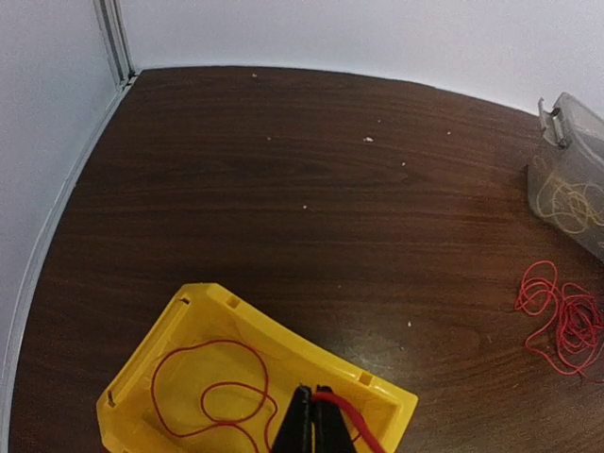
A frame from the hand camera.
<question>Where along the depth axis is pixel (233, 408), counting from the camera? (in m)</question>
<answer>0.213 metres.</answer>
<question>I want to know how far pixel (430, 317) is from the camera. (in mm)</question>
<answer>271 millimetres.</answer>
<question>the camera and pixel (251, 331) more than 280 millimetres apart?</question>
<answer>Nope.</answer>
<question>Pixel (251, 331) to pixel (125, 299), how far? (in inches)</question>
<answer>5.6 inches.</answer>
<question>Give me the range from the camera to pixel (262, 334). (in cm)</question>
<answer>17.7 centimetres.</answer>
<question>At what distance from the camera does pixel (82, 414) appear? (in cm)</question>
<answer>18.7 centimetres.</answer>
